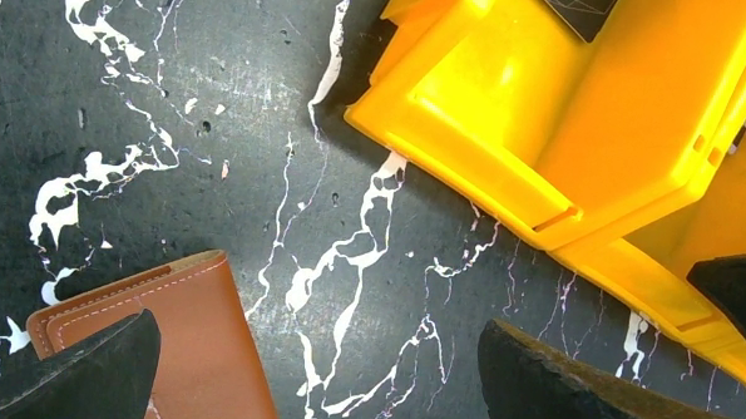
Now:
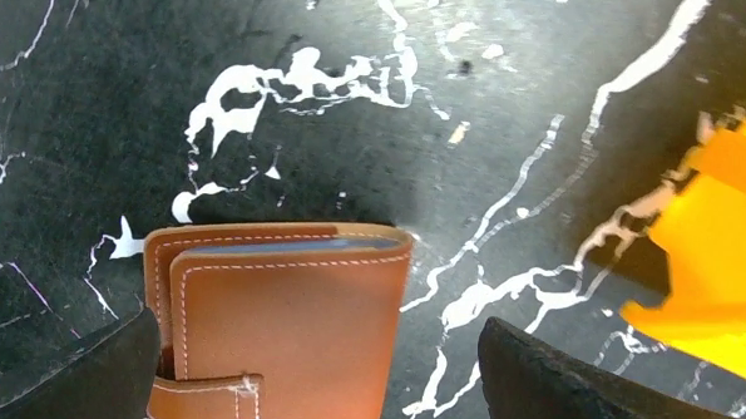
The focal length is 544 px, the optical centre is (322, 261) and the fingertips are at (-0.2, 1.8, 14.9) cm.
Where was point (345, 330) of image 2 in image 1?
[202, 333]
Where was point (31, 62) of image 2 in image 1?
out of view
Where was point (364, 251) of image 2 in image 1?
[188, 268]
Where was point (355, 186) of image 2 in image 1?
[169, 232]
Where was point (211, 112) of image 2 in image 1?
[43, 218]
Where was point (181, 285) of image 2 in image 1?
[59, 341]
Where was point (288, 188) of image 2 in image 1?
[122, 251]
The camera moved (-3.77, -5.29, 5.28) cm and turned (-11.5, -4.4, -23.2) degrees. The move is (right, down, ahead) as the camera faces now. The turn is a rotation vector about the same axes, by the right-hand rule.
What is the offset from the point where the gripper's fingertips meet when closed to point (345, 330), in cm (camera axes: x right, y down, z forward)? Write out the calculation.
Same point in image 1: (202, 333)
Lens distortion: small
With the camera's turn undone = (202, 333) rotated by (11.5, 4.4, 23.2) degrees = (247, 182)
Parallax in y = 182 - 330 = -148 px
Pixels from centre = 182 - 261 = -79 px
Depth = (focal length · move down - pixels from centre · move ahead) / parallax = (544 · (-5.29) - (-79) · 5.28) / (-148) = (-2877.76 - (-417.12)) / (-148) = -2460.64 / (-148) = 16.6 cm
Right of the camera = (x - centre x) · depth / focal length = (345 - 322) · 16.6 / 544 = 0.7 cm
Down from the camera = (y - centre y) · depth / focal length = (330 - 261) · 16.6 / 544 = 2.1 cm
Offset = (right, down, depth) - fingertips = (0.7, 2.1, 16.6) - (-0.2, 1.8, 14.9) = (0.9, 0.3, 1.7) cm
Would the fingertips close on that exact spot? maybe
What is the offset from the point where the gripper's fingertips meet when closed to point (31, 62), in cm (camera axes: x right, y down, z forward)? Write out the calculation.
Same point in image 1: out of view, so can't triangulate
Depth ≈ 13.7 cm
Right of the camera = (x - centre x) · depth / focal length = (31 - 322) · 13.7 / 544 = -7.3 cm
Down from the camera = (y - centre y) · depth / focal length = (62 - 261) · 13.7 / 544 = -5.0 cm
Offset = (right, down, depth) - fingertips = (-7.3, -5.0, 13.7) - (-0.2, 1.8, 14.9) = (-7.1, -6.8, -1.2) cm
Would the fingertips close on that exact spot? no
